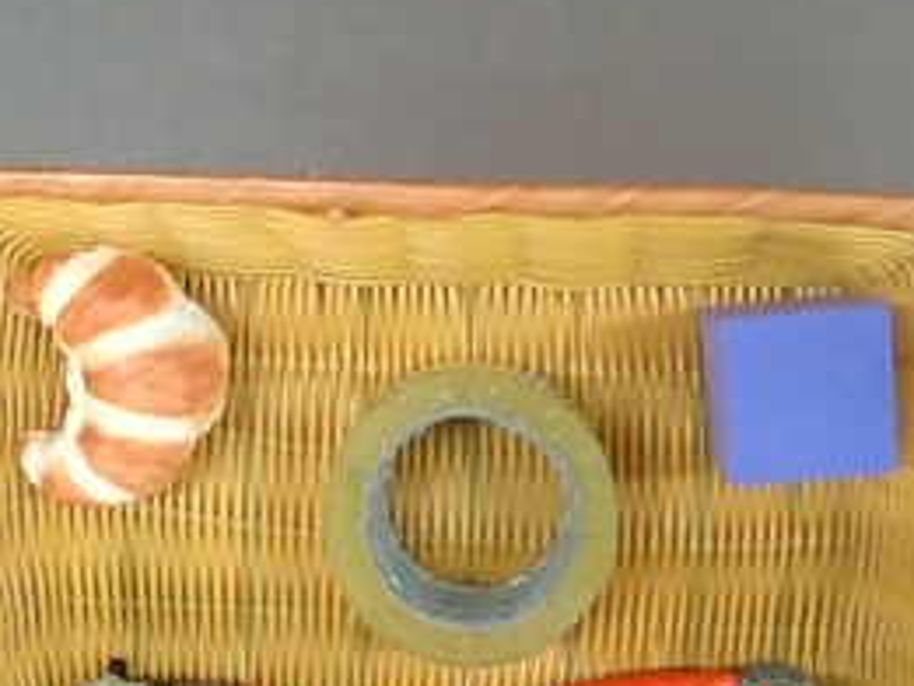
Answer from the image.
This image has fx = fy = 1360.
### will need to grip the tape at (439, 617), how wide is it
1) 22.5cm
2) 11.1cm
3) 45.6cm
2

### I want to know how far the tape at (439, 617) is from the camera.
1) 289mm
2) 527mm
2

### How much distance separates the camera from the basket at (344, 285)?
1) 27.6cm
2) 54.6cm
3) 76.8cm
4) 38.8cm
2

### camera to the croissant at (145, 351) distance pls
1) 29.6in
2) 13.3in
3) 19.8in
3

